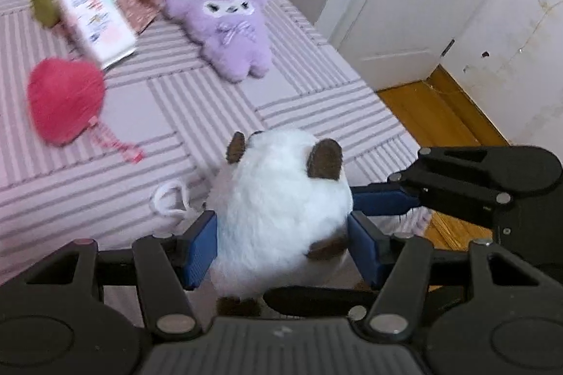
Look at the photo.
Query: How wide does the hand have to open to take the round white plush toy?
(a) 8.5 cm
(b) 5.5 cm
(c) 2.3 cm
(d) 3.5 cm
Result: b
